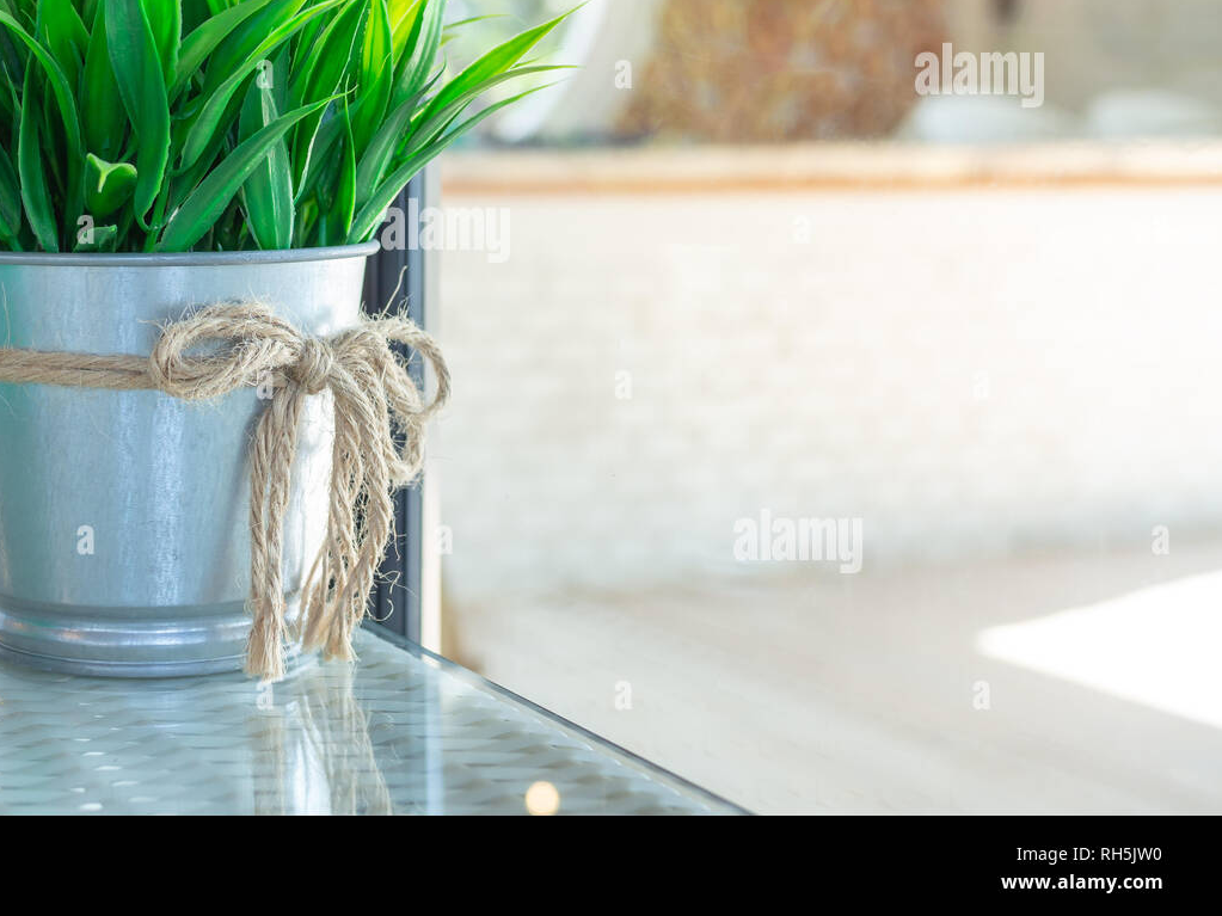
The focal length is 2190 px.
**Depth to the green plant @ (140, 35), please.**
54 centimeters

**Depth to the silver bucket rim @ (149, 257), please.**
55 centimeters

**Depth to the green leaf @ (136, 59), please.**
55 centimeters

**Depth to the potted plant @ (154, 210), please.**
57 centimeters

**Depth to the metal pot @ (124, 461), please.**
56 centimeters

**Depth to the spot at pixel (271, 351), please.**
55 centimeters

